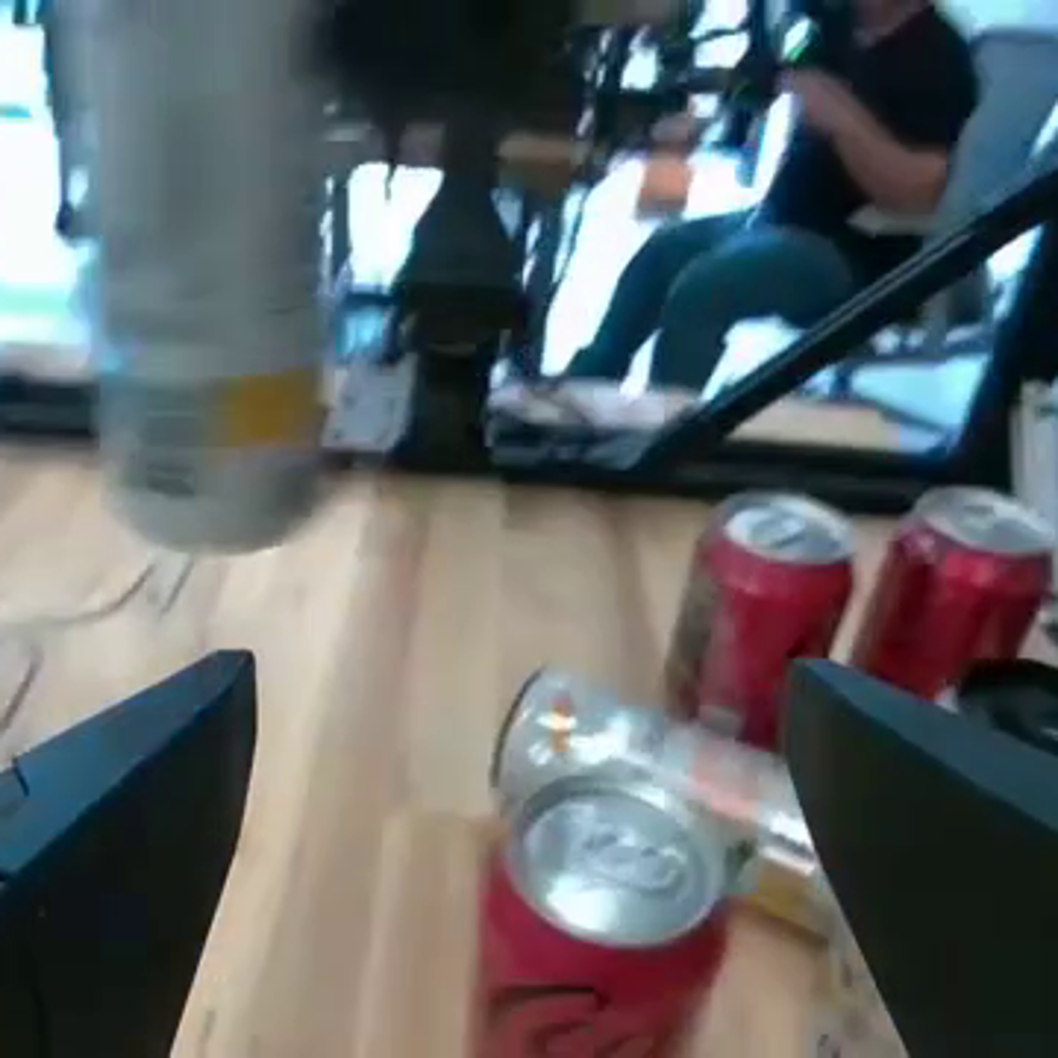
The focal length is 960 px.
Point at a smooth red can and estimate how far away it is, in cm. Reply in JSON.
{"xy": [609, 871], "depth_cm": 23.3}
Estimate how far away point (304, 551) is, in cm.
57.0
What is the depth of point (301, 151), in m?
0.233
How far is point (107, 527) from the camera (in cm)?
57.7
